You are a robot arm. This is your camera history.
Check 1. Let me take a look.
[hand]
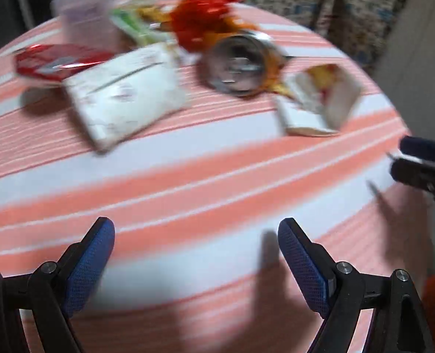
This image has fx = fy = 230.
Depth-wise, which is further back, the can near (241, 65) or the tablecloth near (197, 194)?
The can.

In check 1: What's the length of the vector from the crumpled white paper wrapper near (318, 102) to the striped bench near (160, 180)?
16 centimetres.

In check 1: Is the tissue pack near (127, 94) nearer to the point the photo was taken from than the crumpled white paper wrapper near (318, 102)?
Yes.

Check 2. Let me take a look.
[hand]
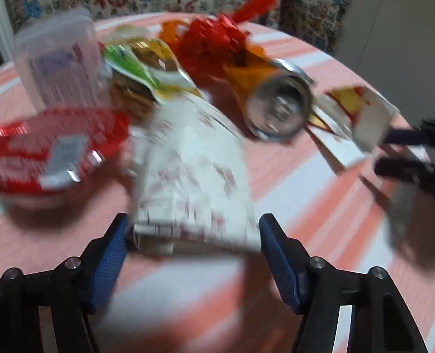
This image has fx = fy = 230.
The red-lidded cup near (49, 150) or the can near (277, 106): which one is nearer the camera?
The red-lidded cup.

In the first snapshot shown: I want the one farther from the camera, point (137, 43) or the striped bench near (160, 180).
Point (137, 43).

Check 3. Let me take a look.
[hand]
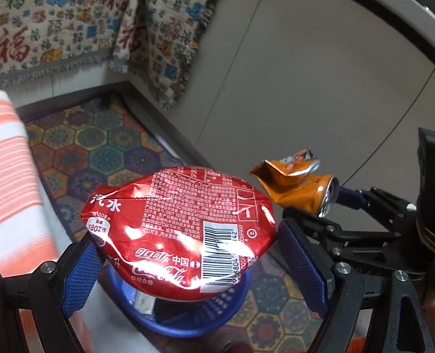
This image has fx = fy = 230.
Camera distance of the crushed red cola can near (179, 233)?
10 centimetres.

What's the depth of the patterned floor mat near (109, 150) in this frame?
75 centimetres.

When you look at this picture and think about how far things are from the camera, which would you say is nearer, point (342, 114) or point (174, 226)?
Point (174, 226).

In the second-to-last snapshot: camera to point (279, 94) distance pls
15 centimetres.

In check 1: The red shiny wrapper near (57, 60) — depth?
13 centimetres.

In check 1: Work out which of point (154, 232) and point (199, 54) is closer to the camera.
Point (154, 232).

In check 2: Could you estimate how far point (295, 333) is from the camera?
10 centimetres.

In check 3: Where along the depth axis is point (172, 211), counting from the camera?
10 centimetres.

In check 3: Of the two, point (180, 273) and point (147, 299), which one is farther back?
Point (147, 299).

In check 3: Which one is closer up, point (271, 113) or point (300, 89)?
Point (300, 89).

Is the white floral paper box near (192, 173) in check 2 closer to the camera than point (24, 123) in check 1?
Yes.

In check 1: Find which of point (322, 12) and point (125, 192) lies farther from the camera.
Point (322, 12).

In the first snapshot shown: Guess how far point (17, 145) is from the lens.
14 centimetres.

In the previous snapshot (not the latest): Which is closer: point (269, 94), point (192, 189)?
Point (192, 189).

